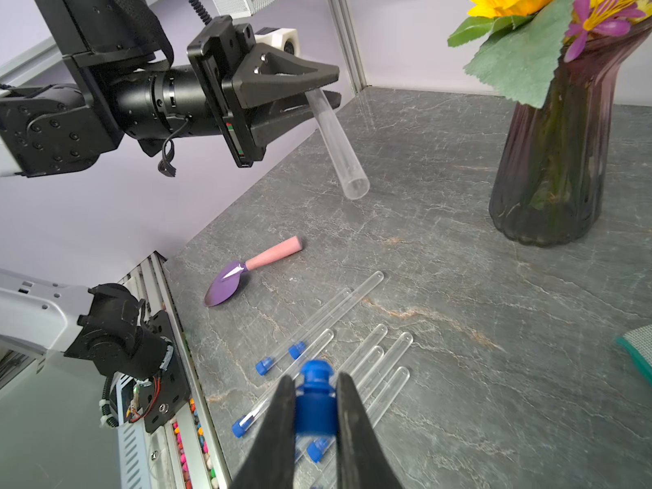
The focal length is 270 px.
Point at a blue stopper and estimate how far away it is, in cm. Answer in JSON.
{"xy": [314, 406], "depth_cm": 7.9}
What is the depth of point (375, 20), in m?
0.646
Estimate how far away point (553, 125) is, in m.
0.242
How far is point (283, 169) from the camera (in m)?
0.682
